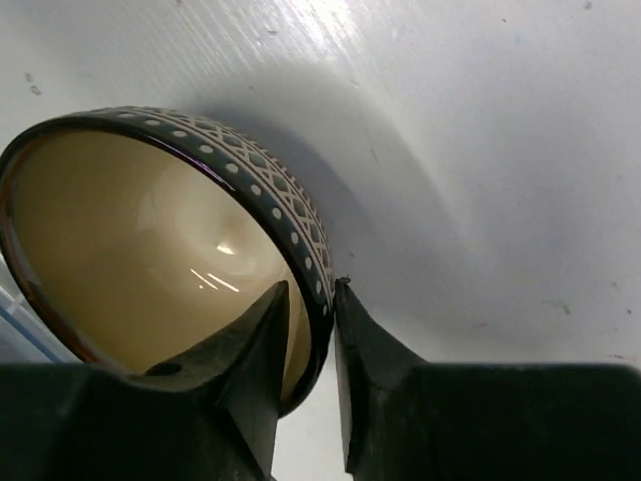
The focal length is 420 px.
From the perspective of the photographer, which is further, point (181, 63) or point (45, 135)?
point (181, 63)

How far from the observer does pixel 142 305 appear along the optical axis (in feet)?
0.55

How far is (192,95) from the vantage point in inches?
6.12

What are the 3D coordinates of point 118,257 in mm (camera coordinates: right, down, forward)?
(-77, 6, 162)

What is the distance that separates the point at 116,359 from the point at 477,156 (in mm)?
147

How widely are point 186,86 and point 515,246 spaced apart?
0.13 meters

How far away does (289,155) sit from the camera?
155 mm

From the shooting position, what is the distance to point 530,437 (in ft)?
0.10

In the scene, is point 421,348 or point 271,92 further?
point 421,348

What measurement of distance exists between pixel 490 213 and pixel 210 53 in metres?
0.11

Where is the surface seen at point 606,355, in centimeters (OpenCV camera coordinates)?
(10.7, 4.3, 15.6)

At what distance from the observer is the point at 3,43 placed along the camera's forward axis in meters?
0.17

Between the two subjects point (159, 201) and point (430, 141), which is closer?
point (430, 141)

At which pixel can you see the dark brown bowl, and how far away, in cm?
(166,253), 17.2 cm

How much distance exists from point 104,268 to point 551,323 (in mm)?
169

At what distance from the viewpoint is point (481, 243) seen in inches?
5.86

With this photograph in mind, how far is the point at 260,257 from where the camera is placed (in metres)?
0.17

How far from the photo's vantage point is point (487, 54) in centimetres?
11.9
